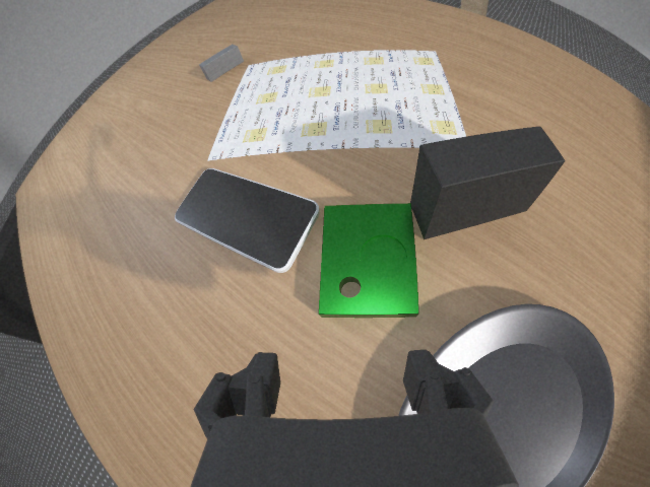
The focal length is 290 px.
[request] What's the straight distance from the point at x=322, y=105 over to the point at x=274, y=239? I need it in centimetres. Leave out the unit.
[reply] 18.5
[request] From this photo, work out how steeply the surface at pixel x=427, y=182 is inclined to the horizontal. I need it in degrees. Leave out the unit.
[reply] 90
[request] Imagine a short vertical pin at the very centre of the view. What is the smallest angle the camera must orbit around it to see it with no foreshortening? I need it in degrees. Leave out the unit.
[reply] 65
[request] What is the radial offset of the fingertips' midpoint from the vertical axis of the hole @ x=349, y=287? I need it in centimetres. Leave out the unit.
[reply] 5.9
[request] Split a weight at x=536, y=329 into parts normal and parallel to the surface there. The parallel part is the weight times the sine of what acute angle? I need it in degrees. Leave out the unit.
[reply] 27
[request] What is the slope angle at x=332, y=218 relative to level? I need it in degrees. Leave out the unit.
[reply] 0
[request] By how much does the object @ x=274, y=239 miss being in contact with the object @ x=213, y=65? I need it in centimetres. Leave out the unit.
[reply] 21.1
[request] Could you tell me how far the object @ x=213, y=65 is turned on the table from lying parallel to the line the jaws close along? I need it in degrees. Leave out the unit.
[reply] 41
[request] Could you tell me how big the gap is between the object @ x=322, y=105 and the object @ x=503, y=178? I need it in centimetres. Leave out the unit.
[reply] 4.6
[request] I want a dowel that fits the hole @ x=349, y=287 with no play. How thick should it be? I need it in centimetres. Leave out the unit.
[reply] 1.6
